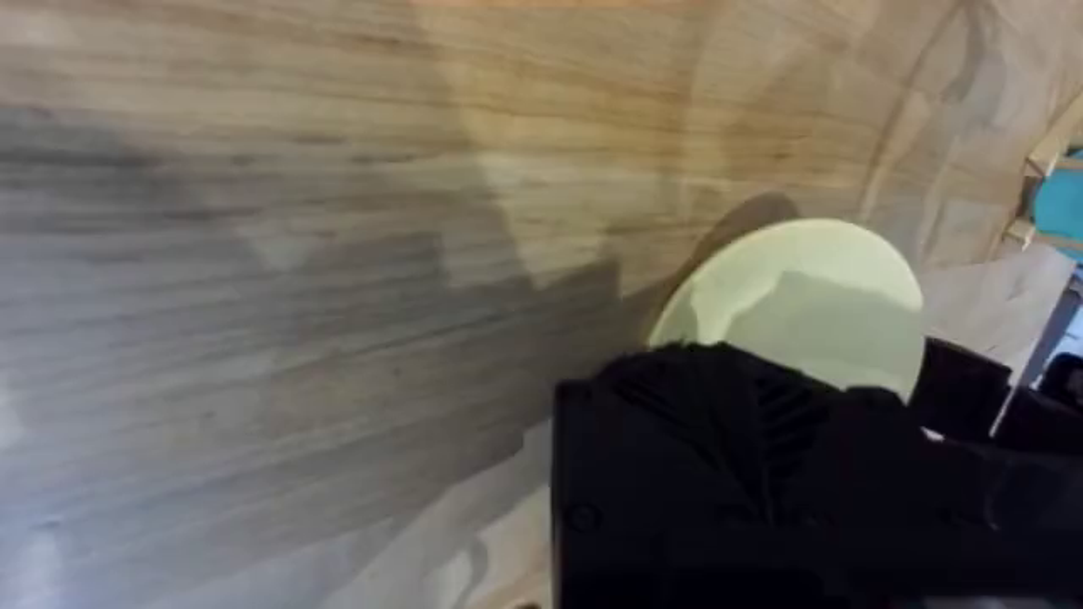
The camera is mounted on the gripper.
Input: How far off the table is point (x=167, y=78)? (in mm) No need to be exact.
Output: 0 mm
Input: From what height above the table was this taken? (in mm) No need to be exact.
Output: 108 mm
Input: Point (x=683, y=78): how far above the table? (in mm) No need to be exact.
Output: 0 mm
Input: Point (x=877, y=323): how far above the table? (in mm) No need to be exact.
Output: 44 mm
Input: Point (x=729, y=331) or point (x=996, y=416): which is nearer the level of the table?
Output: point (x=729, y=331)
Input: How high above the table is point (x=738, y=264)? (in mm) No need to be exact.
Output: 16 mm
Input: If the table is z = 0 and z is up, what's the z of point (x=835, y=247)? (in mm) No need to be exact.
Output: 32 mm
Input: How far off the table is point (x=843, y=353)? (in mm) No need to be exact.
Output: 39 mm
